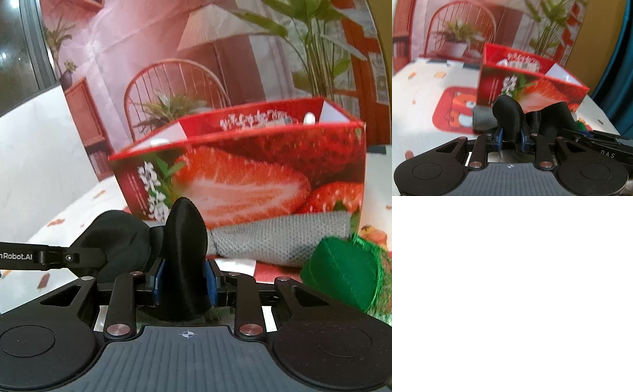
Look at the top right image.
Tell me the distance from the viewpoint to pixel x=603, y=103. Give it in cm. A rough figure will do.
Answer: approximately 57 centimeters
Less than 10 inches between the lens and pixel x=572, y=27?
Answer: no
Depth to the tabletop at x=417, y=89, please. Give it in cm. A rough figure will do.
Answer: approximately 27 centimeters
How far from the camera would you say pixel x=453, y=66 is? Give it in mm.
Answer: approximately 454 millimeters
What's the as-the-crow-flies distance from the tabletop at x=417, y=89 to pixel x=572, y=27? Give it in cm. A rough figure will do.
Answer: approximately 86 centimeters
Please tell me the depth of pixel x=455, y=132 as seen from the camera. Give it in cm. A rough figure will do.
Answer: approximately 21 centimeters
